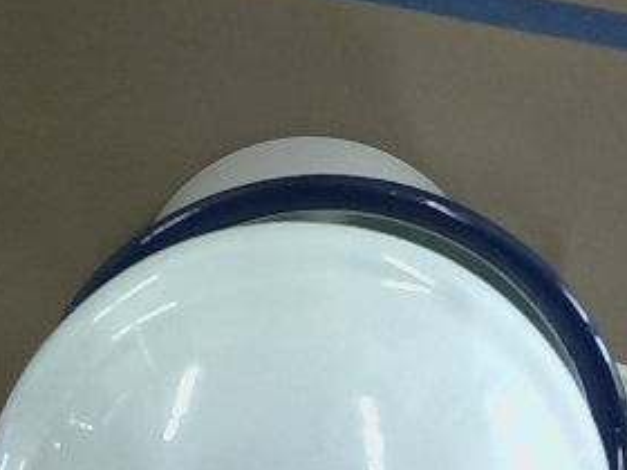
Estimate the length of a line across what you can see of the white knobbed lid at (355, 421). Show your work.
Physical span ≈ 9.2 cm
Endpoints: (1, 421), (592, 421)
Span in the image = 592 − 1 = 591 px
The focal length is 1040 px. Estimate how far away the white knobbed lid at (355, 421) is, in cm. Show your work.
Depth = focal length × physical span / span in the image = 1040 × 9.2 / 591 = 16.2 cm
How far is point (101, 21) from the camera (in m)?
0.28
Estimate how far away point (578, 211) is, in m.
0.28
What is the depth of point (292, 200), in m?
0.19
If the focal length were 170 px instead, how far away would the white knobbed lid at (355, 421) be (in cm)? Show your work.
Depth = focal length × physical span / span in the image = 170 × 9.2 / 591 = 2.6 cm
